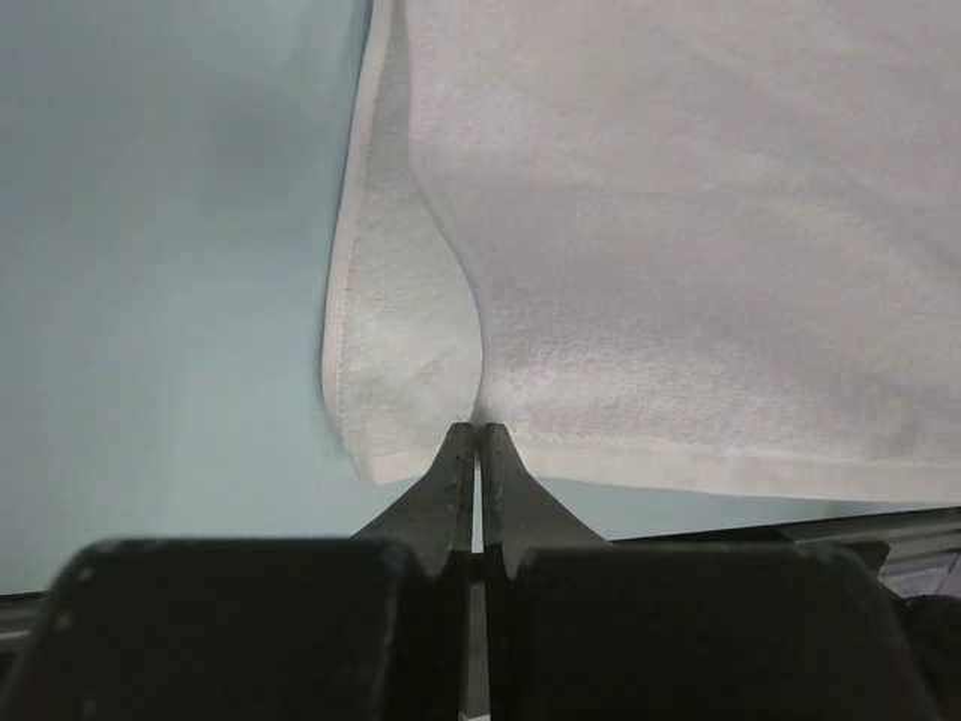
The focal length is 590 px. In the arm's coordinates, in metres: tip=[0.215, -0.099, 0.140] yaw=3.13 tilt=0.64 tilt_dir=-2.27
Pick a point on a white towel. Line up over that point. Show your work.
White towel: pixel (695, 199)
Where the gripper would land: (351, 298)
Offset right in the image: about 0.172 m
Offset up in the image: about 0.034 m
Image right, in the arm's axes = (cos(yaw), sin(yaw)) = (cos(3.13), sin(3.13)) = (-1.000, 0.012)
Image up, in the arm's axes = (-sin(yaw), cos(yaw)) = (-0.012, -1.000)
Move = offset right * image right + offset up * image up = 0.172 * (-1.000, 0.012) + 0.034 * (-0.012, -1.000) = (-0.172, -0.032) m
New position = tip + move = (0.215, -0.099) + (-0.172, -0.032) = (0.043, -0.131) m
Length of the move = sqrt((-0.172)^2 + (-0.032)^2) = 0.175 m
Lined up already (within 0.02 m)? 0.175 >= 0.02, so no
